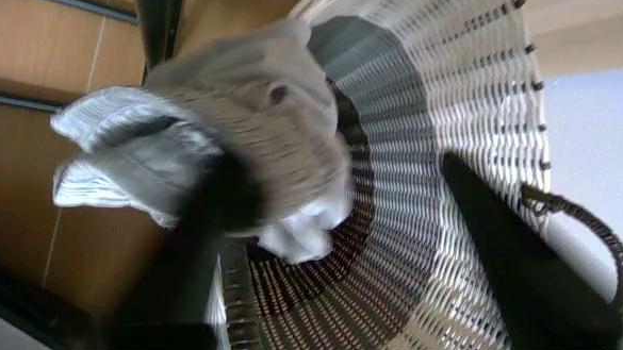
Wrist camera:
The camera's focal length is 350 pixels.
Now find how far the spot at (373, 88) is from the spot at (85, 218).
(a) 90.1 centimetres
(b) 50.7 centimetres
(c) 28.5 centimetres
(d) 16.1 centimetres
b
Give me the range from the camera to the spot at (7, 51).
(a) 49.1 centimetres
(b) 26.0 centimetres
a
Is the spot at (48, 140) nearer to the camera than the spot at (411, 78), or the other way round?
(a) the spot at (411, 78)
(b) the spot at (48, 140)
a
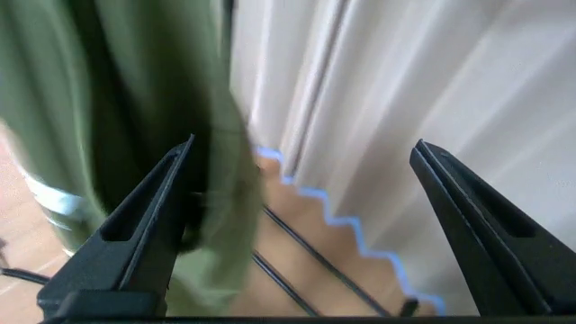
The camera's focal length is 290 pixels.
Now find how far the spot at (302, 231) is from the spot at (383, 256).
(a) 30.1 centimetres
(b) 57.9 centimetres
a
Give me the range from the camera to the spot at (309, 200).
(a) 202.4 centimetres
(b) 114.2 centimetres
b
Is the spot at (562, 142) nearer to the camera than the spot at (363, 85), or the other way round?
(a) the spot at (363, 85)
(b) the spot at (562, 142)
b
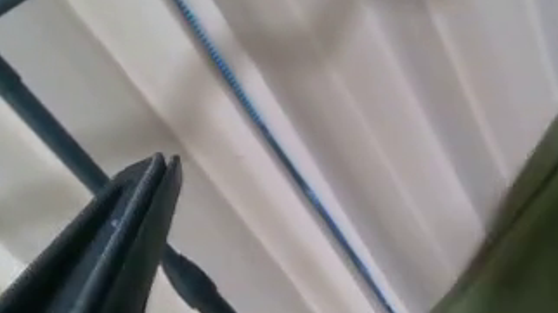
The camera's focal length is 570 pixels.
Now find how far the spot at (141, 70) is from the spot at (525, 108).
(a) 50.0 centimetres
(b) 107.1 centimetres
(c) 229.5 centimetres
(d) 23.3 centimetres
a
Give me the range from the camera to the spot at (193, 156).
(a) 73.5 centimetres
(b) 111.8 centimetres
a
Is the spot at (141, 70) nearer to the camera than the spot at (489, 172), or the other way round?
(a) the spot at (489, 172)
(b) the spot at (141, 70)
b
